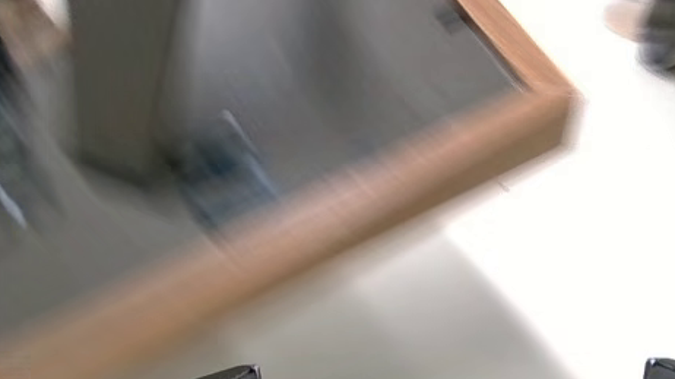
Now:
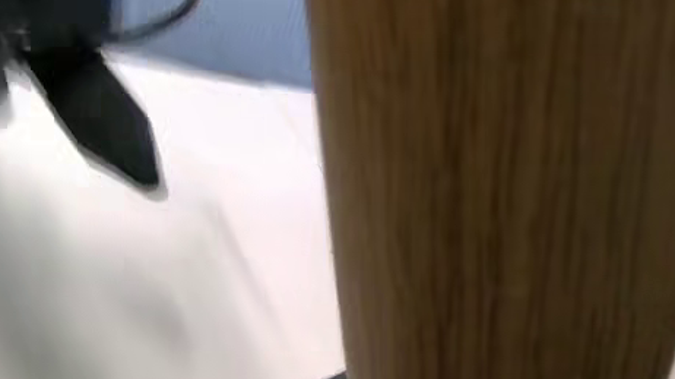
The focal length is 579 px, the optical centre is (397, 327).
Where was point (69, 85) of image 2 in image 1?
out of view
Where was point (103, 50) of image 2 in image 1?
out of view
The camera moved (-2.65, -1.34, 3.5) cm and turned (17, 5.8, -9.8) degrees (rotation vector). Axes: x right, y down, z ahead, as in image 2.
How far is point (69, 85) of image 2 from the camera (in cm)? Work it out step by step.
In image 1: out of view, so can't triangulate
Depth by eye ≈ 21.9 cm
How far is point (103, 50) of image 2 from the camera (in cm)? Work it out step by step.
In image 1: out of view, so can't triangulate
Depth by eye ≈ 23.1 cm
